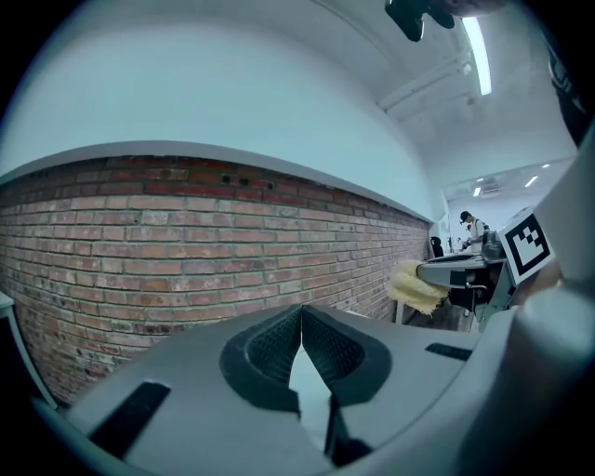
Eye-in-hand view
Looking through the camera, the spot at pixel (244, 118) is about 17 in away.
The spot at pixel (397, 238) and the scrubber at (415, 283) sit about 53 in from each other.
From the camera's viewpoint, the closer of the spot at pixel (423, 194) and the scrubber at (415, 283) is the scrubber at (415, 283).
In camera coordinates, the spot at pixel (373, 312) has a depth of 37 in.
